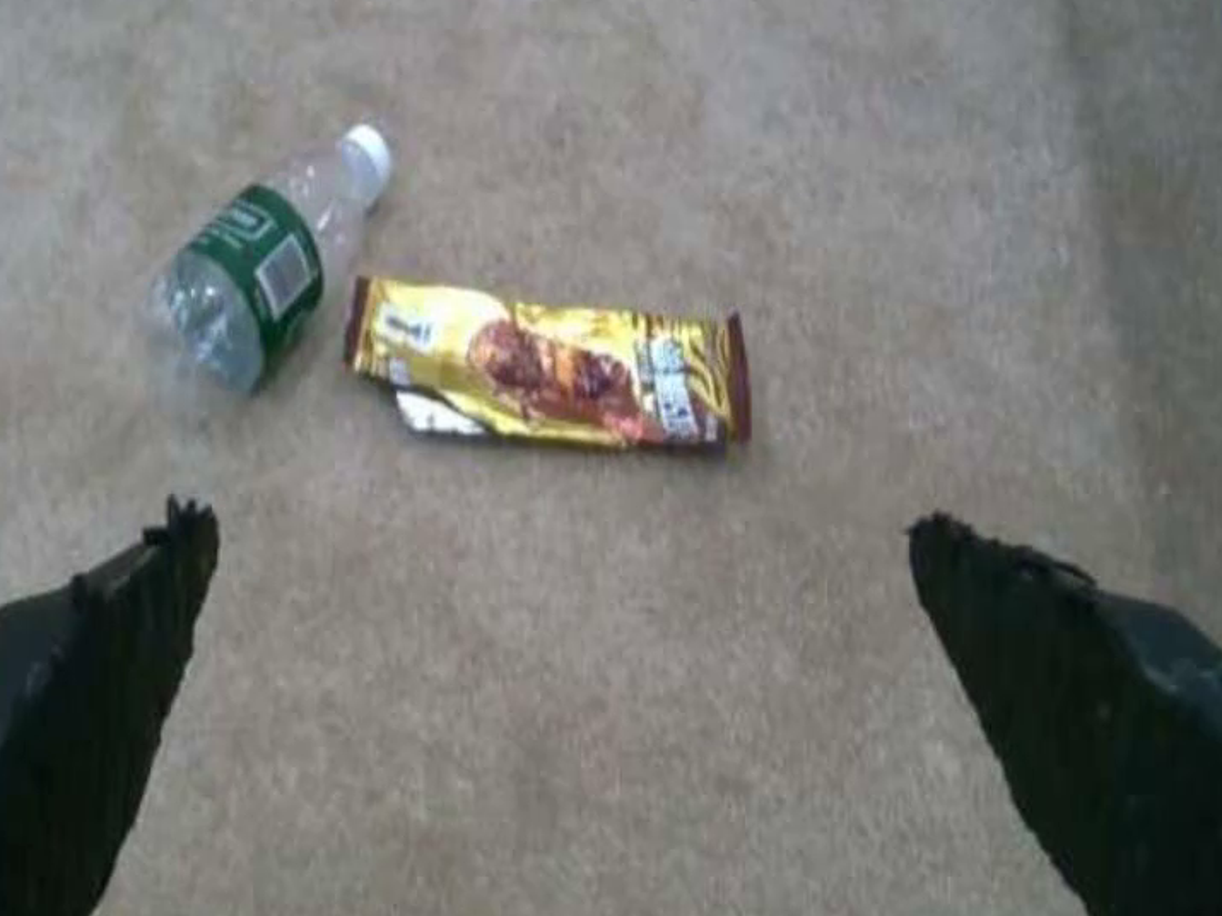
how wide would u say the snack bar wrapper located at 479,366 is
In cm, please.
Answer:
~6.5 cm
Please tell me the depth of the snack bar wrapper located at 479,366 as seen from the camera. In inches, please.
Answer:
~16.9 in
